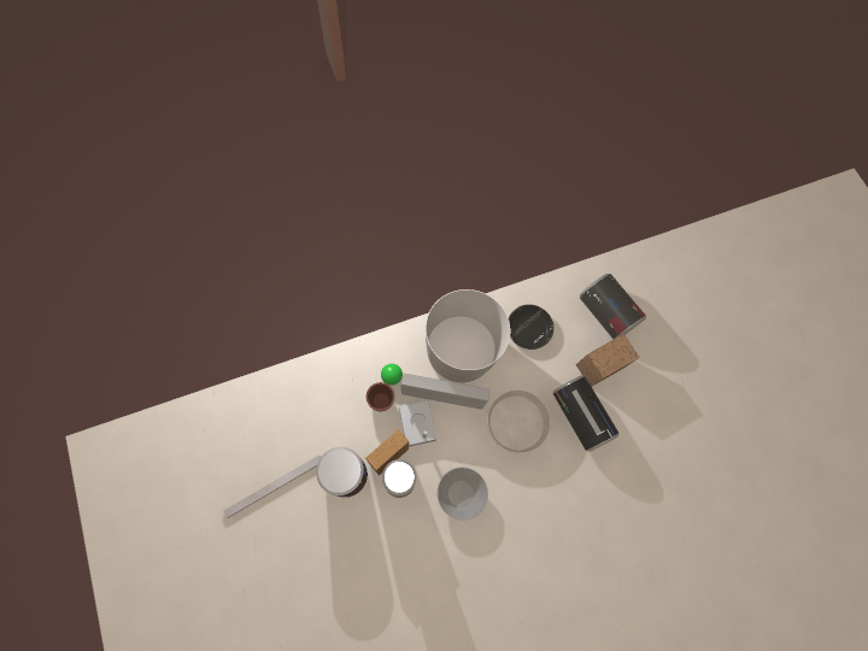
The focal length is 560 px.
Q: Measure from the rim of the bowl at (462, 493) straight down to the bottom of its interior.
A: 31mm
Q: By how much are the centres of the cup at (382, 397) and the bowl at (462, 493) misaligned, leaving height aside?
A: 216mm
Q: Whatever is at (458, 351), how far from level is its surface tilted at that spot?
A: 0 deg
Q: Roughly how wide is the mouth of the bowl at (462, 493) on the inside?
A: 84mm
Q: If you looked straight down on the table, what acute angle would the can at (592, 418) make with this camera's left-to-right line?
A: 63 deg
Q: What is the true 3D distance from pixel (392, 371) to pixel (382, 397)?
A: 56mm
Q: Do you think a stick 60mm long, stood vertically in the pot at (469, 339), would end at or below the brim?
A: yes
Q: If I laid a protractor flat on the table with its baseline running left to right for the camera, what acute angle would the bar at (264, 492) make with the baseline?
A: 31 deg
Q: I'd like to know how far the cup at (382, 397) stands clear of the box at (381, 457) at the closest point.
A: 50mm
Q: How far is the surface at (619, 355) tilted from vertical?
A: 90 deg
